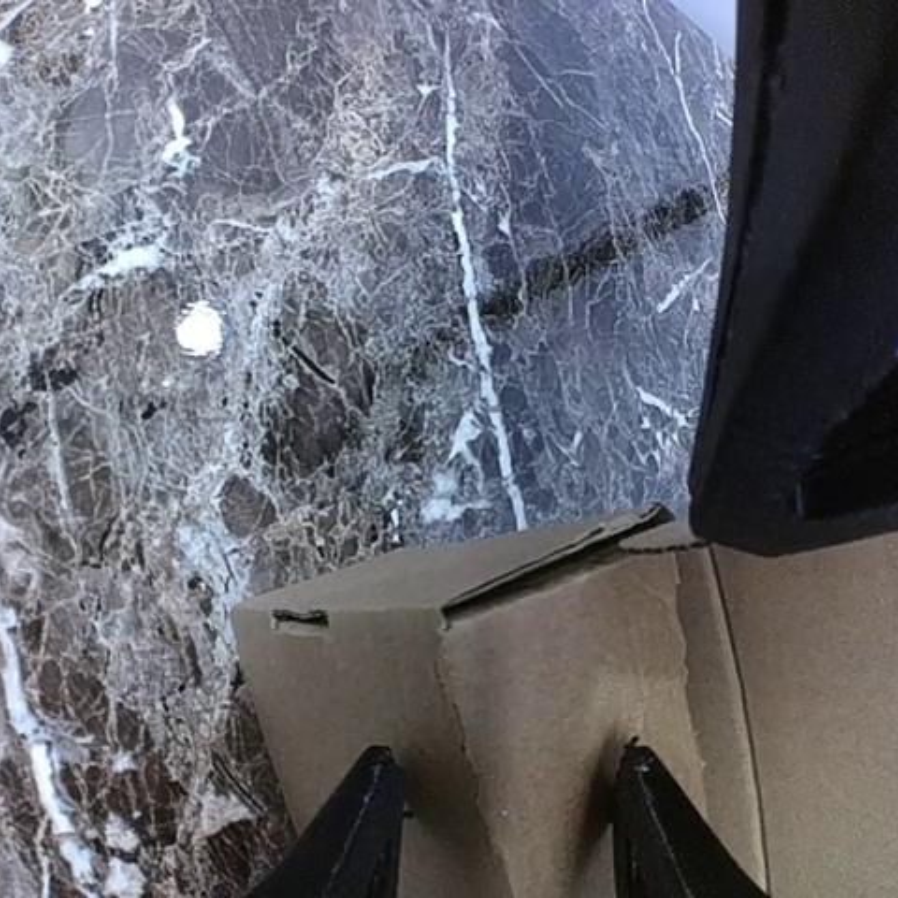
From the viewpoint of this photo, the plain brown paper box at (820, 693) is 0.11 m away.
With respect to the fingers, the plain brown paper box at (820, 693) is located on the right.
